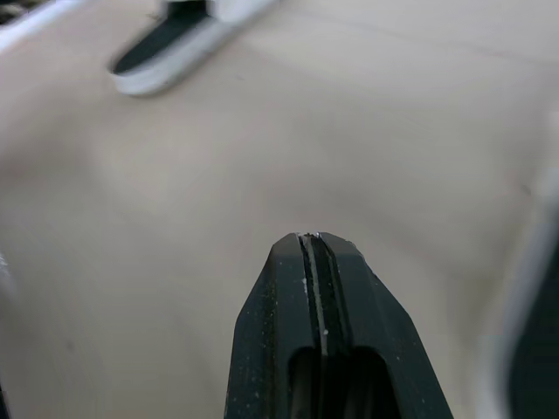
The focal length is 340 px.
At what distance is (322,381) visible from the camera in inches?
2.30

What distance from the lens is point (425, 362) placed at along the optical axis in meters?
0.058

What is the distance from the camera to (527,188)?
17.3cm

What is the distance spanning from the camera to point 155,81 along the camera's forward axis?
0.322m

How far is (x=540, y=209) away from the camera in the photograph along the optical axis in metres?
0.164

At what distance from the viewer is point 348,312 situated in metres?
0.061

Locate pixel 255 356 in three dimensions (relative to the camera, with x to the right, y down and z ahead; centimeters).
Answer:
(-0.4, 2.5, 5.7)

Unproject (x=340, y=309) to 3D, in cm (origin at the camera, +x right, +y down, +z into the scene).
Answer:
(1.1, 1.8, 6.2)

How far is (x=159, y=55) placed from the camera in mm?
322

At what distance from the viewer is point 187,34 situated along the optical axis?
1.088 feet

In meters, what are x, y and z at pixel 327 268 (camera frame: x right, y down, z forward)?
(0.010, 0.012, 0.072)

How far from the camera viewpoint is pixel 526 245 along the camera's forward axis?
0.155 m
